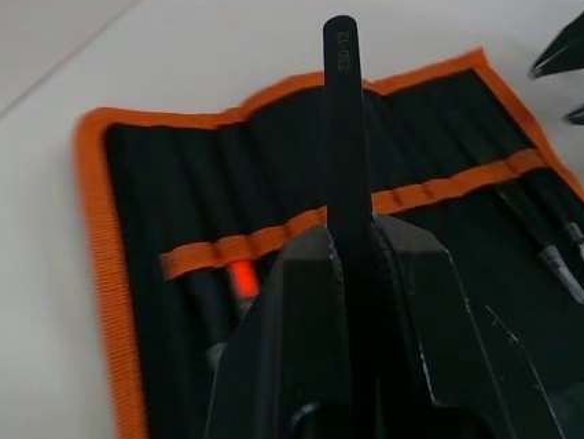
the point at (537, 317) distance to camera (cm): 20.1
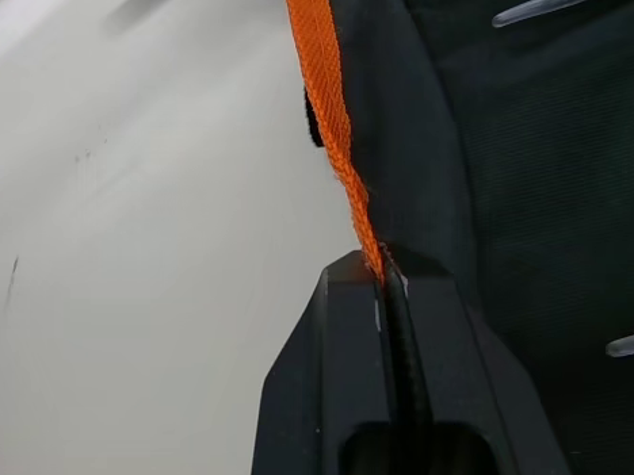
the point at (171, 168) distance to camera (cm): 17.8
